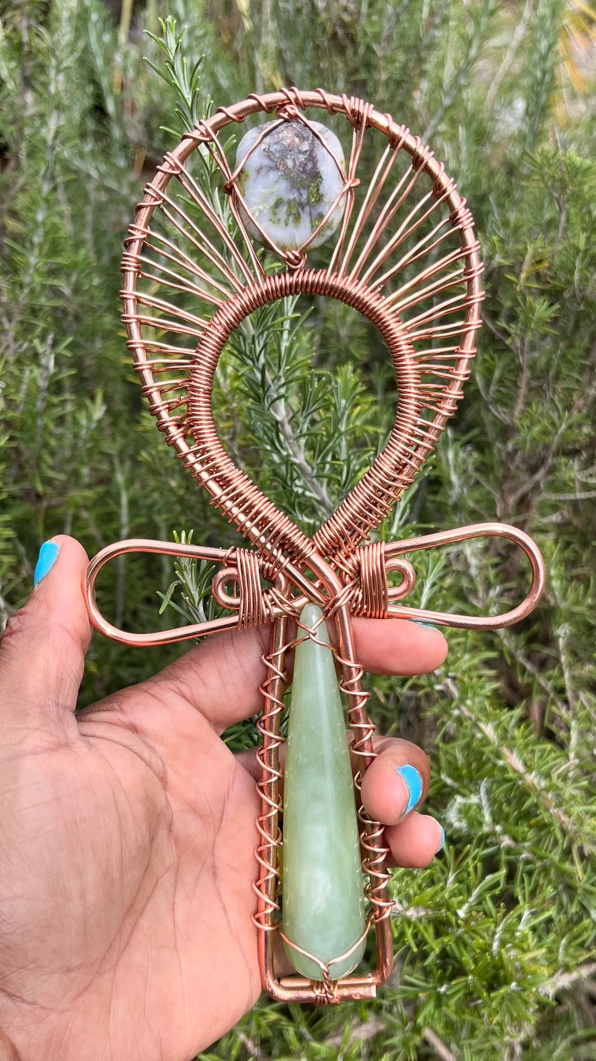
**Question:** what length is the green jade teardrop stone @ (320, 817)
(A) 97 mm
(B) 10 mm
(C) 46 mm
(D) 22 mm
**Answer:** A

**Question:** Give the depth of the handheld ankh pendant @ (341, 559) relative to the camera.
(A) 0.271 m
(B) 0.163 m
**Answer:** A

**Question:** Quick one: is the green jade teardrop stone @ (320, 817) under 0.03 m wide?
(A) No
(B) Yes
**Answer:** B

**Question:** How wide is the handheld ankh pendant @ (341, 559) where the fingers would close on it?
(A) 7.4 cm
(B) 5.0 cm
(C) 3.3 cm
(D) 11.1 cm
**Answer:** D

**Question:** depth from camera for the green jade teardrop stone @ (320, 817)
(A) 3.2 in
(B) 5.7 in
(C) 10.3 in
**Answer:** C

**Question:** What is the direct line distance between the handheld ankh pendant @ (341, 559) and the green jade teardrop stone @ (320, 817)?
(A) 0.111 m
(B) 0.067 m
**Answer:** B

